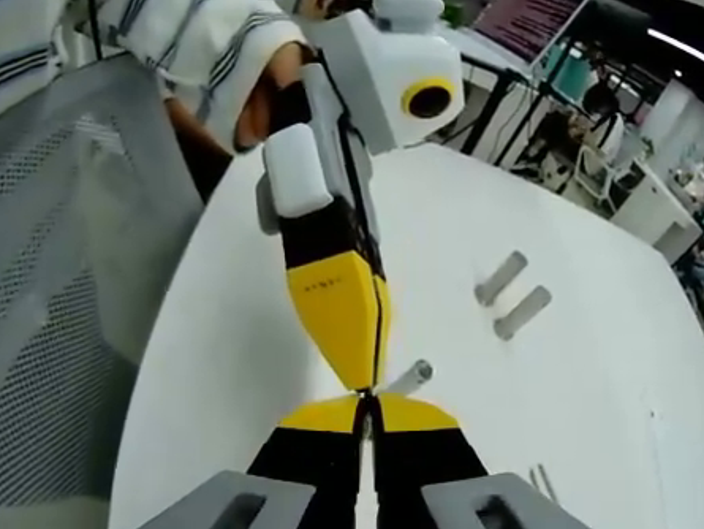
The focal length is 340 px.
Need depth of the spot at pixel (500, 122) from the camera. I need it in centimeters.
~177.4 centimeters.

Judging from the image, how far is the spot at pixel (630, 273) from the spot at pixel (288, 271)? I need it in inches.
~28.6 inches.

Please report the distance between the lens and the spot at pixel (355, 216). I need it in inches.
~5.0 inches.

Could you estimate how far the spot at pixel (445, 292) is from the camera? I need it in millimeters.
~322 millimeters.

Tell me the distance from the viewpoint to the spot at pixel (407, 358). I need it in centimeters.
~26.1 centimeters.

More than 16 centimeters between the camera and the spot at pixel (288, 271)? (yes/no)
No.

